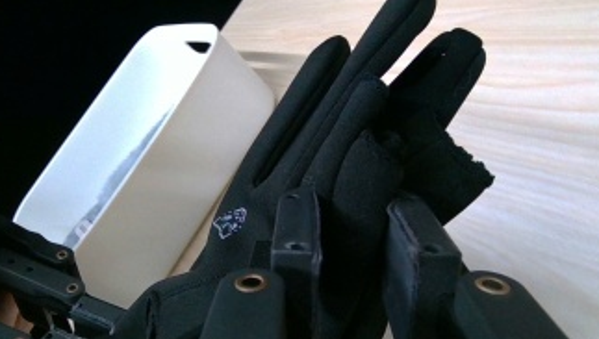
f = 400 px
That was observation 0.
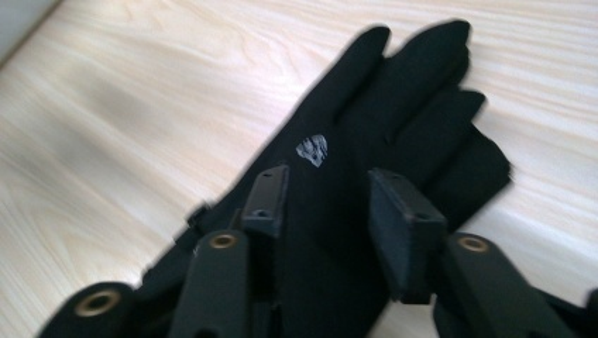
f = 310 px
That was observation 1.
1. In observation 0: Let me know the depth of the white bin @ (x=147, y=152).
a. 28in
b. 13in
b
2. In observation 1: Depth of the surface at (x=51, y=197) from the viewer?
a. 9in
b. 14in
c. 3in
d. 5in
a
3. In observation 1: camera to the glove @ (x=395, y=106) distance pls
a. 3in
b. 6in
b
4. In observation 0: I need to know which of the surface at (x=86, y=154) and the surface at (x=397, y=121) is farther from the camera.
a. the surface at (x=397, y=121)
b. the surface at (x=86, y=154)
b
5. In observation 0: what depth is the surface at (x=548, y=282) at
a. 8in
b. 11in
a
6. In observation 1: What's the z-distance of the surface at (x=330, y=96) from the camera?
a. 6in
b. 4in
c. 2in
a
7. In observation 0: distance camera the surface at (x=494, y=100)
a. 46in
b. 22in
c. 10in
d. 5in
c
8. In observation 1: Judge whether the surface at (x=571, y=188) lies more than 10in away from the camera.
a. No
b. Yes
a
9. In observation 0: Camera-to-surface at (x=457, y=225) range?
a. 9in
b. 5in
a
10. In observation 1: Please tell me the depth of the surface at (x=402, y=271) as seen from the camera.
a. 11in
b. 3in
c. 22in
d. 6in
b
